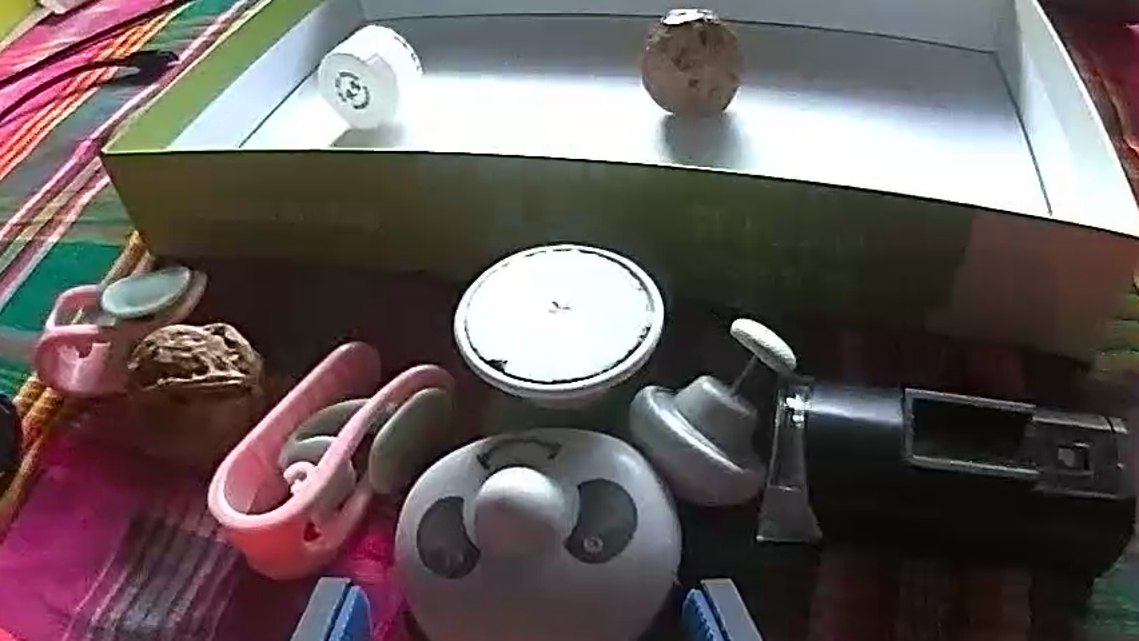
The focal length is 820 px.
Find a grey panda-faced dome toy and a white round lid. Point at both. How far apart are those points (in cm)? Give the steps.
Grey panda-faced dome toy: at (537, 552), depth: about 11.8 cm
White round lid: at (560, 317), depth: about 13.2 cm
Offset in the image plane: about 3.6 cm
Depth offset = 13.2 - 11.8 = 1.4 cm
Total distance = sqrt(offset in the image plane^2 + depth offset^2) = sqrt(3.6^2 + 1.4^2) = 3.9 cm
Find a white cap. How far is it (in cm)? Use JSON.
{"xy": [367, 82], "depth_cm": 22.1}
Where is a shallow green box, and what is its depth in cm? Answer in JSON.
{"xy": [592, 219], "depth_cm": 16.0}
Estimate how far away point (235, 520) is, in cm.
13.2
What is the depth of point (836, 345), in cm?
15.8
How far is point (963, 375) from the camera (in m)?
0.149
